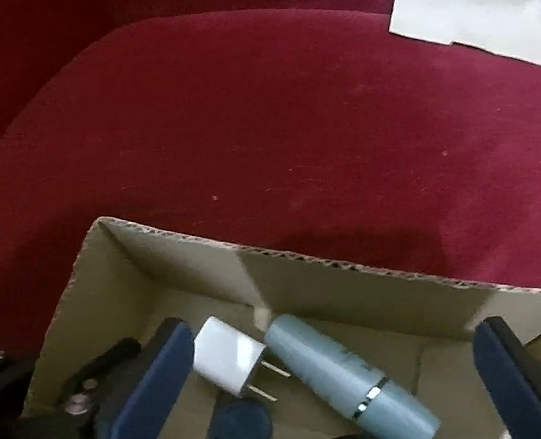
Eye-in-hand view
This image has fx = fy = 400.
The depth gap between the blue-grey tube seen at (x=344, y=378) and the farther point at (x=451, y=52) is 12.3 cm.
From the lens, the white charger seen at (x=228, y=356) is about 16.3 cm away.
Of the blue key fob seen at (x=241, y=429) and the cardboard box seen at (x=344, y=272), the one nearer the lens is the cardboard box.
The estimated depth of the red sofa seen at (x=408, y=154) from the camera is 23.1 cm.
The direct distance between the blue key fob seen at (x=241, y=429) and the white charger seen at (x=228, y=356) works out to 3.9 cm.
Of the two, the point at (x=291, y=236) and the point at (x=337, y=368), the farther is the point at (x=291, y=236).
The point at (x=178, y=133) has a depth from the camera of 28.3 cm.
